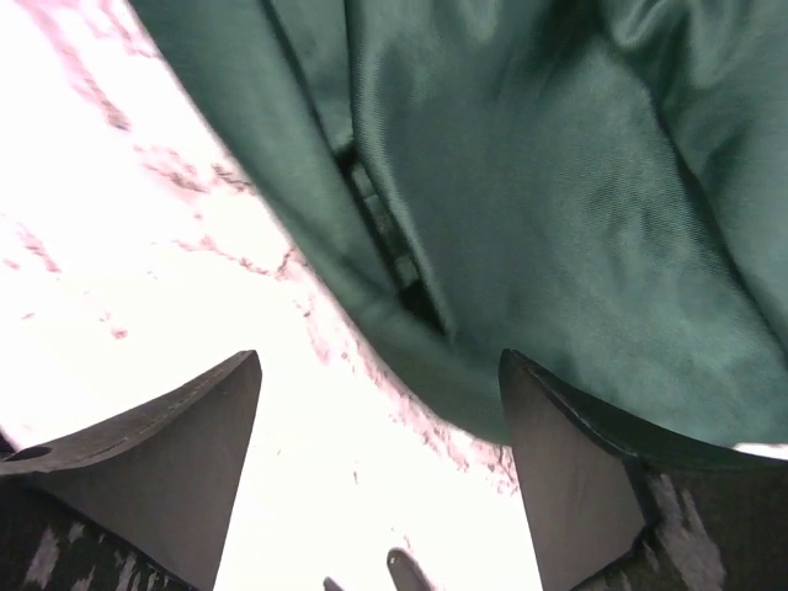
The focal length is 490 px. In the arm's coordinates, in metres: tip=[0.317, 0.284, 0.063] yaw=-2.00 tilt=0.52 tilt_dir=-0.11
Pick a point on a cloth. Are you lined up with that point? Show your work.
Cloth: pixel (546, 179)
Where the gripper would land: (401, 308)
Offset right in the image ≈ 0.050 m
Offset up in the image ≈ 0.050 m
Image right, in the arm's axes = (cos(yaw), sin(yaw)) = (cos(-2.00), sin(-2.00)) = (-0.416, -0.909)
Image up, in the arm's axes = (-sin(yaw), cos(yaw)) = (0.909, -0.416)
Move = offset right * image right + offset up * image up = 0.050 * (-0.416, -0.909) + 0.050 * (0.909, -0.416) = (0.025, -0.066) m
New position = tip + move = (0.317, 0.284) + (0.025, -0.066) = (0.342, 0.218) m
Length of the move = sqrt(0.025^2 + (-0.066)^2) = 0.071 m
Lined up (within 0.02 m)? 0.071 >= 0.02, so no
